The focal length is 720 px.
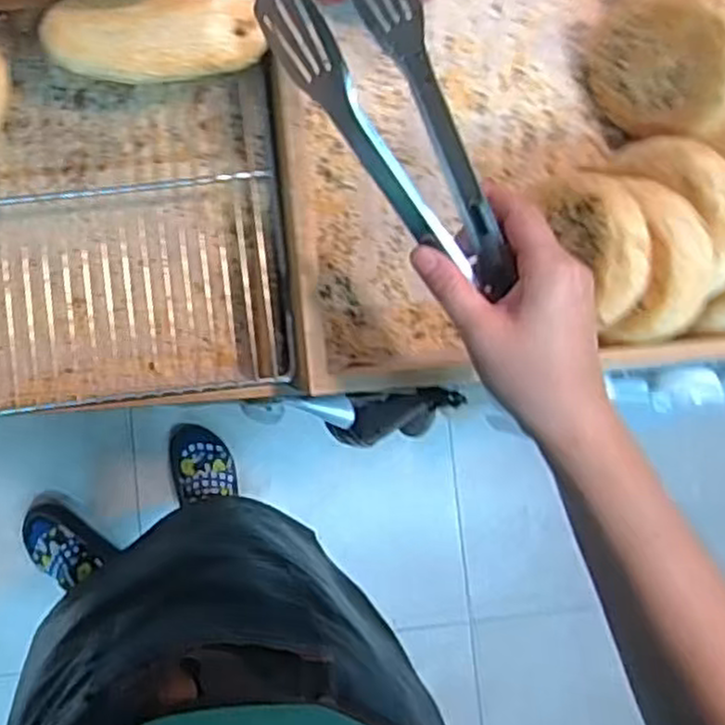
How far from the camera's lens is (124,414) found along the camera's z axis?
1306 millimetres

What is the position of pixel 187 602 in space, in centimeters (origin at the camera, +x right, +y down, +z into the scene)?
(-16.1, 21.1, 64.4)

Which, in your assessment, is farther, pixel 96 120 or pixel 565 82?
pixel 565 82

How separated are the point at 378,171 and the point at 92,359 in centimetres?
27.9

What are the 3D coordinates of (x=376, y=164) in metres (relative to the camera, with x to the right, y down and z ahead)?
(0.004, -0.106, 0.382)

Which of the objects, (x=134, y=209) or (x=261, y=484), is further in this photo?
(x=261, y=484)

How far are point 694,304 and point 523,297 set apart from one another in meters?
0.19

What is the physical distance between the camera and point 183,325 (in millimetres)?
552

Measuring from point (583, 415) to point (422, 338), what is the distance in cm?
21.0

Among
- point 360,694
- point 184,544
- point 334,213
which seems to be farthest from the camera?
point 184,544

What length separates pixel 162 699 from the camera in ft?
1.48

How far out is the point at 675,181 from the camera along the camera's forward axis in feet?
1.80

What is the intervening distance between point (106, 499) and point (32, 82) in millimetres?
967

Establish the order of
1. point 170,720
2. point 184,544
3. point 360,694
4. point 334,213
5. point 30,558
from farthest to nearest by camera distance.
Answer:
1. point 30,558
2. point 184,544
3. point 334,213
4. point 360,694
5. point 170,720

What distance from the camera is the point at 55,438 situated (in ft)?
4.17

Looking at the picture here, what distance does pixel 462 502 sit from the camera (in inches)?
58.90

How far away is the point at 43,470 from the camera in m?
1.27

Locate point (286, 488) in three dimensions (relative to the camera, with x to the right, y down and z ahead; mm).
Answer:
(-162, 240, 1433)

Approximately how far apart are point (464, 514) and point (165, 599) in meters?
0.90

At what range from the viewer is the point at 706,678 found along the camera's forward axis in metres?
0.38

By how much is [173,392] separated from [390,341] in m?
0.18

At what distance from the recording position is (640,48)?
22.37 inches
